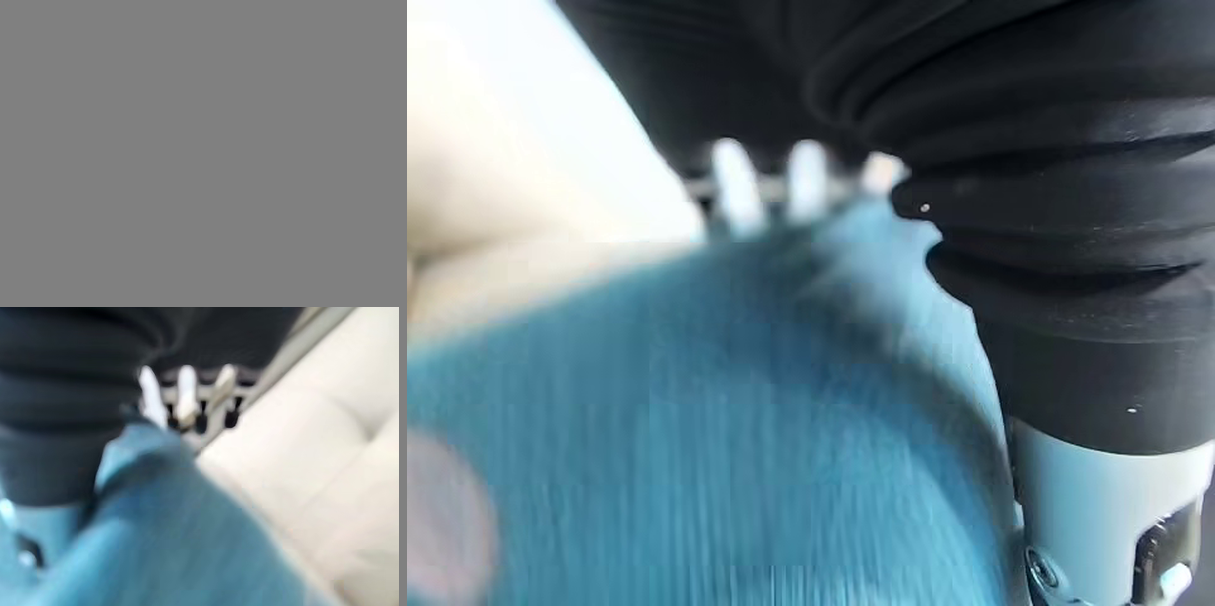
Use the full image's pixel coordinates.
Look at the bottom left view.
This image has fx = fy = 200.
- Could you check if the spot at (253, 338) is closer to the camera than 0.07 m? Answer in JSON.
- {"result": false}
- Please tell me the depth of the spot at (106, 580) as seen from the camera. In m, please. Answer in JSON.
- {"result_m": 0.068}
